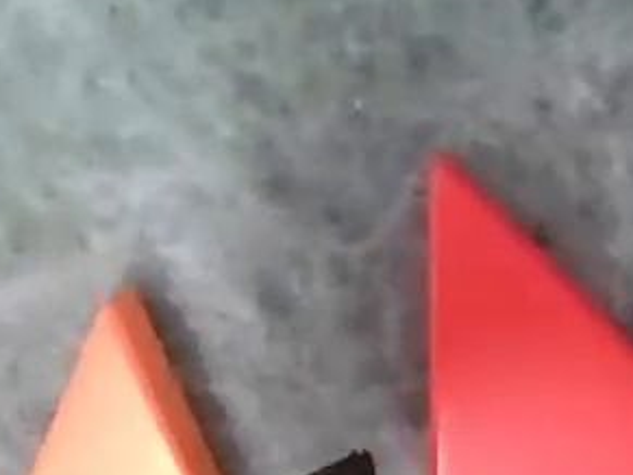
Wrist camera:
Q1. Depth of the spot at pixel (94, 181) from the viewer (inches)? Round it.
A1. Depth: 5 inches.

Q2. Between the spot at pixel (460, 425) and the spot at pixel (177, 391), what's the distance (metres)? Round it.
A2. My estimate is 0.04 metres.

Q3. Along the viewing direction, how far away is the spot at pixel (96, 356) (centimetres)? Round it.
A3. About 12 centimetres from the camera.

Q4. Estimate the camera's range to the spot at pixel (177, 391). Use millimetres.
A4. 127 millimetres.

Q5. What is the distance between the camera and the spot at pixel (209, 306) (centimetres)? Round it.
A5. 13 centimetres, roughly.

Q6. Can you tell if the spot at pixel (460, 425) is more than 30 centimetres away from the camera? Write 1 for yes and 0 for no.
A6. 0

